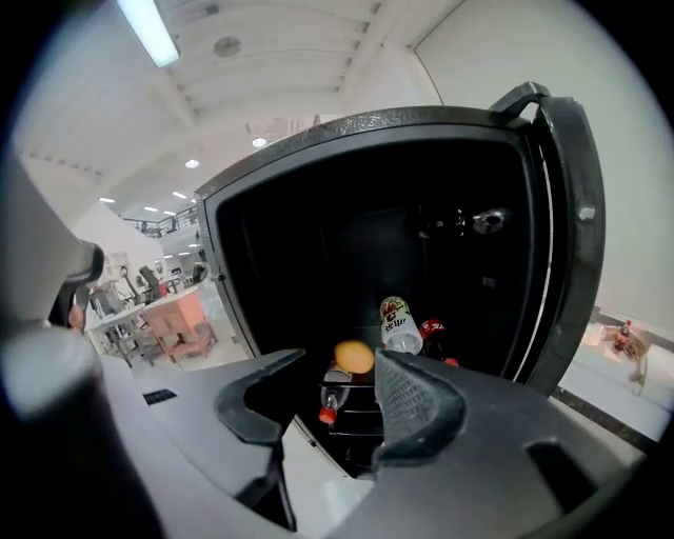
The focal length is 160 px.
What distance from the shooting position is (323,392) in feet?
1.05

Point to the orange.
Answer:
[356, 357]

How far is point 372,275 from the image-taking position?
45.3cm

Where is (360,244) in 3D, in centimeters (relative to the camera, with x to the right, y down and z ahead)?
(5.6, -7.7, 43.2)

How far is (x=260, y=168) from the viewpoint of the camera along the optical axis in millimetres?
125

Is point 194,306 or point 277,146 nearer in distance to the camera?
point 277,146

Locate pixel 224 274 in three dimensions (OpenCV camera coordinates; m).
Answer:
(-0.136, 0.002, 0.165)

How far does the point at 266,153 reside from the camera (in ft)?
0.39

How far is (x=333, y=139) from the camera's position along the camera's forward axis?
110mm

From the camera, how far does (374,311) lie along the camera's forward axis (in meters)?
0.49

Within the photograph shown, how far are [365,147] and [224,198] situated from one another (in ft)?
0.49

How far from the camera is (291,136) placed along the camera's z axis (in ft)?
0.36

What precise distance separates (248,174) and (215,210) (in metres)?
0.06

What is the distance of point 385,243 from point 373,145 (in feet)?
1.07

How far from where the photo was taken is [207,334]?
1.63m

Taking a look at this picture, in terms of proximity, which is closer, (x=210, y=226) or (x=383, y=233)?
(x=210, y=226)

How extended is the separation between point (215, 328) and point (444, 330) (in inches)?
99.32

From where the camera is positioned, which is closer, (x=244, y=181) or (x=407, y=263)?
(x=244, y=181)
